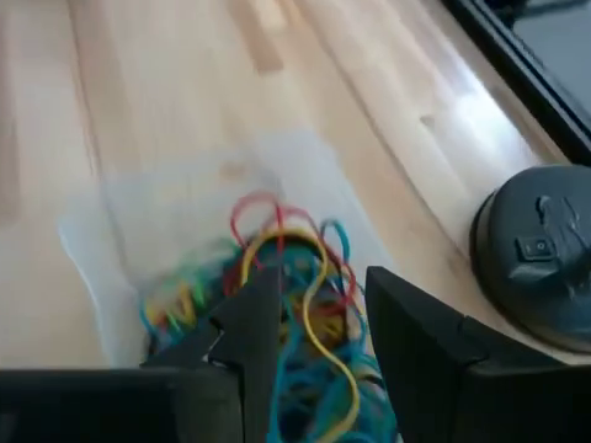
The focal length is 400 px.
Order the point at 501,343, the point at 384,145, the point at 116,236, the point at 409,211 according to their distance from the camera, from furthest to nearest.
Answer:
the point at 384,145 > the point at 409,211 > the point at 116,236 > the point at 501,343

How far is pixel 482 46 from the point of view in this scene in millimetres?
373

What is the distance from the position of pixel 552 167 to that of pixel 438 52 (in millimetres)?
161

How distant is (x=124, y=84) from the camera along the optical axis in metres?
0.330

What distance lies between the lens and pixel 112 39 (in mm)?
353

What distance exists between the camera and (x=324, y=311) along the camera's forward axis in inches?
7.97

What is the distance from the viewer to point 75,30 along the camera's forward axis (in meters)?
0.356

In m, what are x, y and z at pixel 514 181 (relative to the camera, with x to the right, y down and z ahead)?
(0.148, -0.027, 0.271)

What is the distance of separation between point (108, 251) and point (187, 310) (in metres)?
0.088

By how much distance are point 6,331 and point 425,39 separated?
0.405 meters

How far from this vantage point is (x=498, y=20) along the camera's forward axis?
0.369 m

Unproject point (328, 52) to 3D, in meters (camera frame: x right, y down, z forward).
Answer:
(0.029, -0.154, 0.363)

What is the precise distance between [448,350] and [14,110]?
36.5 cm

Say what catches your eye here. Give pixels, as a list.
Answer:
- rubber bands (286, 277)

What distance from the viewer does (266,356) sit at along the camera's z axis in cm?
7.5

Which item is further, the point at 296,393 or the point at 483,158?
the point at 483,158

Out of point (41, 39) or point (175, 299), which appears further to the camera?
point (41, 39)

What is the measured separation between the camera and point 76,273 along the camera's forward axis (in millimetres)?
255
